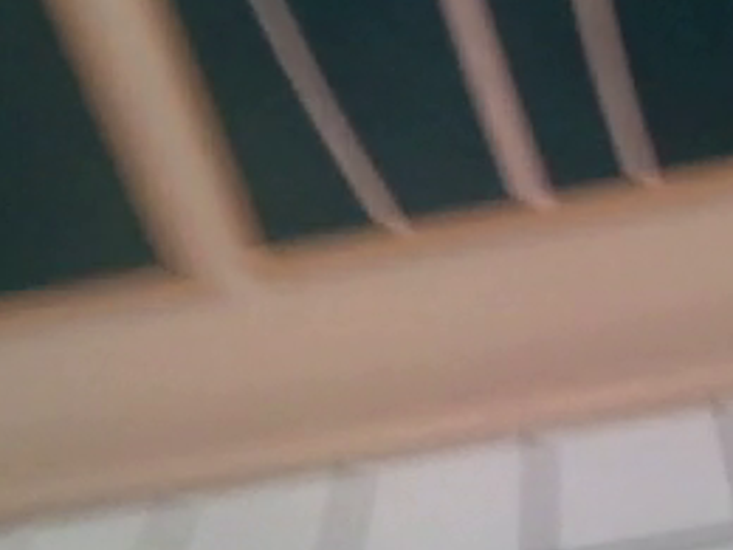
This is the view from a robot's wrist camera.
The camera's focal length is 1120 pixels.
Can you tell how far the surface at (x=683, y=393) is from the camera?
568 millimeters
If I'm looking through this camera, how far away is the surface at (x=286, y=272)?
594 millimeters
The surface at (x=559, y=503) is how far from the camera?
521 millimeters
please estimate depth for the surface at (x=404, y=35)
534 millimeters
how far is the surface at (x=666, y=401) from the surface at (x=286, y=272) in real life
208 millimeters
does the camera sit more than 1000 millimeters from the surface at (x=525, y=181)
(Y/N)
N
